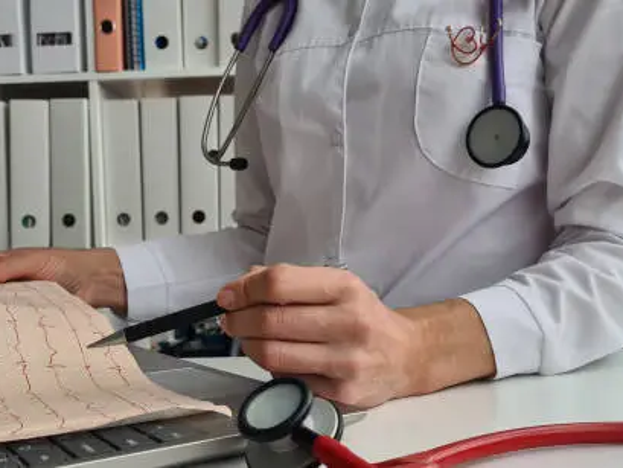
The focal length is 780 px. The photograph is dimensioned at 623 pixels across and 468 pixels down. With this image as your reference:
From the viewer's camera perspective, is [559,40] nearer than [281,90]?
Yes

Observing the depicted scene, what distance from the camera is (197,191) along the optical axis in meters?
1.56

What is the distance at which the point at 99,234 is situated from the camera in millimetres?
1601

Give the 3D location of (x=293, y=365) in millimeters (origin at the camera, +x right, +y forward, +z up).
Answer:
(-11, 458, -77)

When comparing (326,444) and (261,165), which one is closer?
(326,444)

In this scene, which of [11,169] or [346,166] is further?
[11,169]

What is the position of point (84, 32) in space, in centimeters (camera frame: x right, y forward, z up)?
(-47, 163, 41)

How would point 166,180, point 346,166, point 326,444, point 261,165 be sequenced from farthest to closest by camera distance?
point 166,180 > point 261,165 > point 346,166 > point 326,444

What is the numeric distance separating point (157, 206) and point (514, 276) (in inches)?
42.6

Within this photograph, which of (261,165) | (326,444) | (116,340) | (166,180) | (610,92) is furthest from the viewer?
(166,180)

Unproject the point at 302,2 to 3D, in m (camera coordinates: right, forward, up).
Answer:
(-0.01, 0.84, 0.25)

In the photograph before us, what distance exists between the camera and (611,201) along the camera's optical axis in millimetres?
618

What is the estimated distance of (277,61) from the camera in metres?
0.84

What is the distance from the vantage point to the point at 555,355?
22.2 inches

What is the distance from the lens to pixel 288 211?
85 centimetres

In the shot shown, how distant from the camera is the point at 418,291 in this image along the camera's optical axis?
0.75m

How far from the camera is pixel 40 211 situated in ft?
5.26

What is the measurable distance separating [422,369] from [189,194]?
1114mm

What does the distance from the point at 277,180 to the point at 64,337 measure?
0.38 metres

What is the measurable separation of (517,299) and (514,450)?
222mm

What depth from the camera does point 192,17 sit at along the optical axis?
5.18ft

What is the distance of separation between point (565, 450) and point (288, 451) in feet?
0.45

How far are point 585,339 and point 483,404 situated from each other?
14cm
